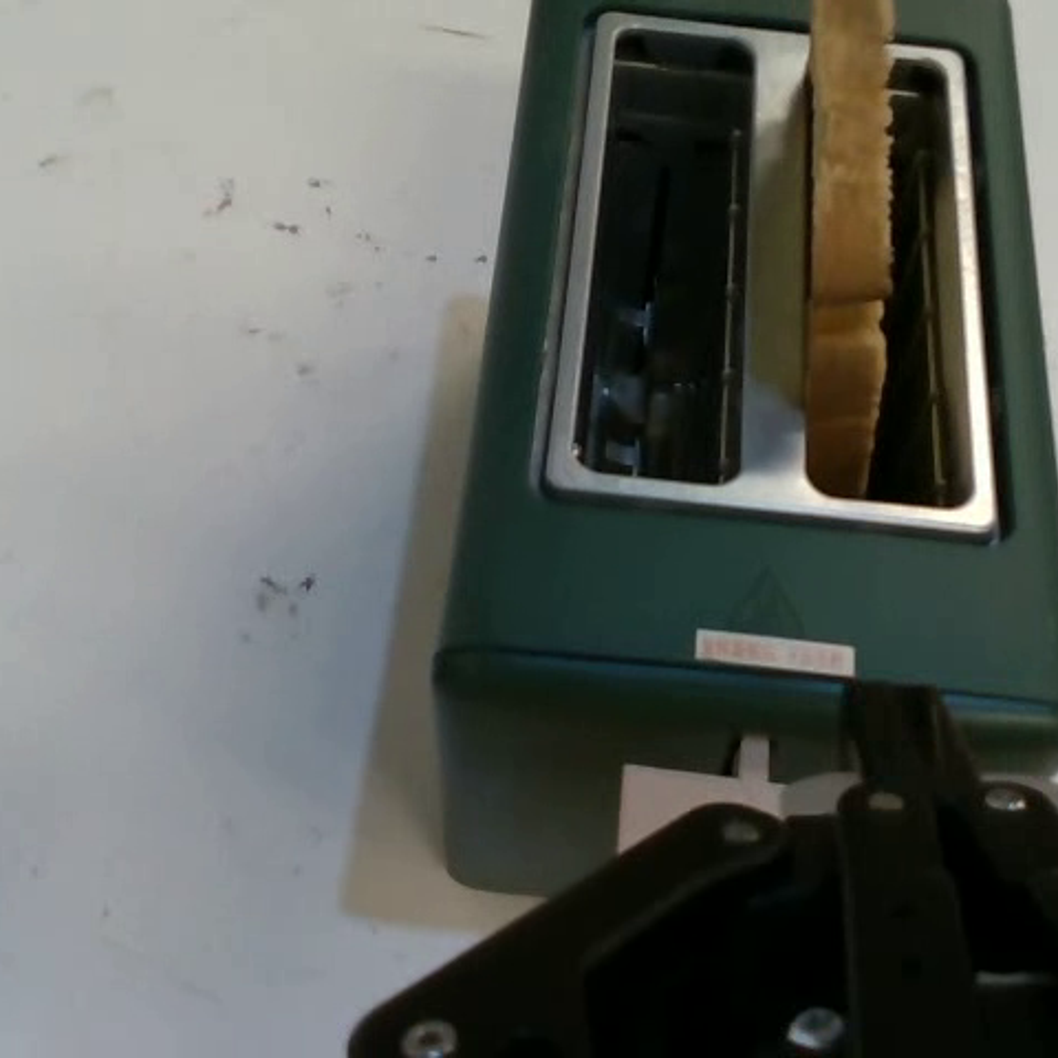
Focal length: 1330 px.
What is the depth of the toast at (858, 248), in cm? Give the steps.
True size ≈ 1.5 cm
Edges: (810, 248), (892, 249)
Apparent size = √((892 − 810)² + (249 − 248)²) = 82 px
Depth = focal length × true size ÷ apparent size = 1330 × 1.5 ÷ 82 = 24.3 cm
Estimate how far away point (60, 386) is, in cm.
44.5
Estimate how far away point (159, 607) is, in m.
0.412
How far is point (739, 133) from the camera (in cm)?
33.3
